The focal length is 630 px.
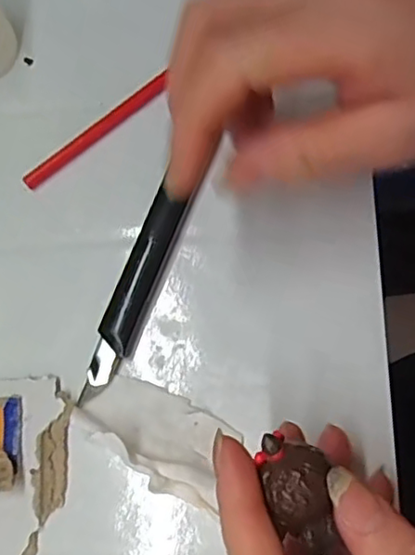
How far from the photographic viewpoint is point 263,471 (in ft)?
0.626

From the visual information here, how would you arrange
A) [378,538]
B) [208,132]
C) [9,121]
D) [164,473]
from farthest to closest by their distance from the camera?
[9,121] > [164,473] > [208,132] > [378,538]

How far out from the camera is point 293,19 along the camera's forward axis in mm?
194

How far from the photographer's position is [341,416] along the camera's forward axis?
0.834 ft

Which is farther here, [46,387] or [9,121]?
[9,121]

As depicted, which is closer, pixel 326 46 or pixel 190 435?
pixel 326 46

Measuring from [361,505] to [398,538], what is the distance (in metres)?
0.014

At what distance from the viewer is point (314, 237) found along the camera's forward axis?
274mm

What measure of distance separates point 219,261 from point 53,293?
0.246 ft

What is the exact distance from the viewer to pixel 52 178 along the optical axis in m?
0.294

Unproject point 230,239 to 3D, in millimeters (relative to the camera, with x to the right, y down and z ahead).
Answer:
(11, -16, 279)

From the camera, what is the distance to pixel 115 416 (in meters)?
0.261

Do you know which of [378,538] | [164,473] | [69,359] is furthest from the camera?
[69,359]

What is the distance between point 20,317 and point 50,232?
40 mm

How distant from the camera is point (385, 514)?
18.4cm

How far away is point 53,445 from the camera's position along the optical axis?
0.260 metres

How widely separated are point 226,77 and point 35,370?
0.150m

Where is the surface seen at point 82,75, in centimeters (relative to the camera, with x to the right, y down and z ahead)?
(-6.0, -9.5, 31.6)

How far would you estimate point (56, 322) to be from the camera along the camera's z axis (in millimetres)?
278

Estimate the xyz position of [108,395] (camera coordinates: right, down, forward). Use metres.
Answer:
(-0.042, 0.051, 0.264)

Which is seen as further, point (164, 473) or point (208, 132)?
point (164, 473)

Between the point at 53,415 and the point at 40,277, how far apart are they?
0.204ft

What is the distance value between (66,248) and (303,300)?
108 mm
